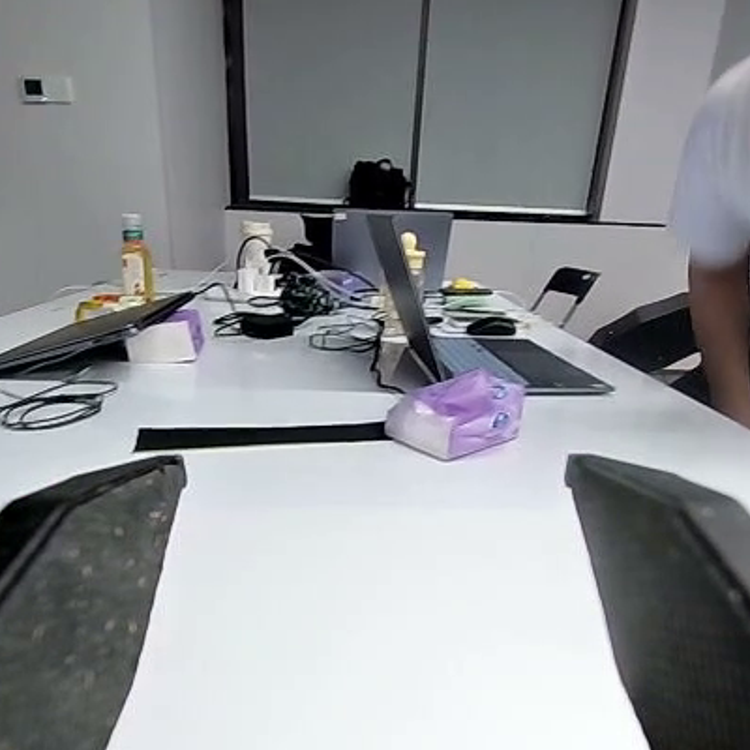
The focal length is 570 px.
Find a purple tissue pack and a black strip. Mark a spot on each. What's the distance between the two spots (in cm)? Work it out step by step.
Purple tissue pack: pixel (464, 415), depth ≈ 55.7 cm
Black strip: pixel (184, 437), depth ≈ 58.3 cm
Offset across the image ≈ 28.3 cm
Depth offset = 58.3 − 55.7 = 2.6 cm
Distance = √(offset across the image² + depth offset²) = √(28.3² + 2.6²) = 28.4 cm
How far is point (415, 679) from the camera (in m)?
0.294
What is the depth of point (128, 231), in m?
1.156
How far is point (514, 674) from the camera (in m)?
0.301
